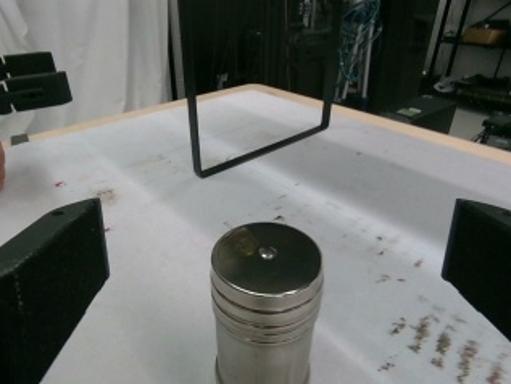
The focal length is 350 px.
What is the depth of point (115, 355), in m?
0.179
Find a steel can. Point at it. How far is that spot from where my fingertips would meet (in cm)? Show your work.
Where the fingertips would meet: at (269, 216), depth ≈ 11.2 cm
Steel can: at (266, 304), depth ≈ 11.4 cm
Ahead = object depth − fingertip depth = 11.4 − 11.2 = 0.2 cm
Right of the fingertips ≈ -0.1 cm
Down from the fingertips ≈ 2.9 cm
Straight-line distance = √(ahead² + right² + down²) = √(0.2² + (-0.1)² + 2.9²) = 2.9 cm
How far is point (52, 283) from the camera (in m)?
0.069
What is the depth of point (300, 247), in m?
0.130
